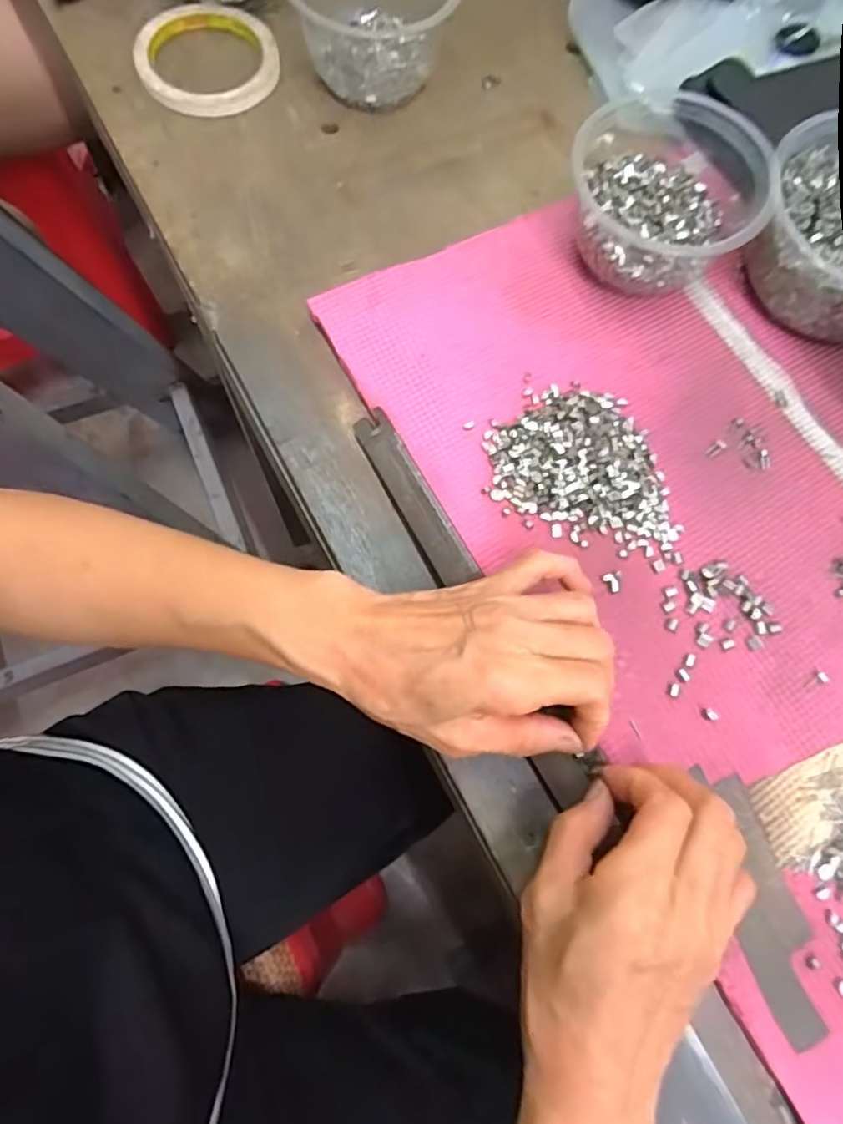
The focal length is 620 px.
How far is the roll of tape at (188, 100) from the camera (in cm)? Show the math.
Opposite edges: (132, 59), (280, 59)
Actual size: about 10.4 cm
Size in the image = 280 - 132 = 148 px
Distance from the camera = focal length * actual size / size in the image = 620 * 10.4 / 148 = 43.6 cm
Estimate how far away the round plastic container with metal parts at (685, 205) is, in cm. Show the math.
Opposite edges: (662, 94), (662, 294)
Actual size: about 12.2 cm
Size in the image = 294 - 94 = 200 px
Distance from the camera = focal length * actual size / size in the image = 620 * 12.2 / 200 = 37.8 cm
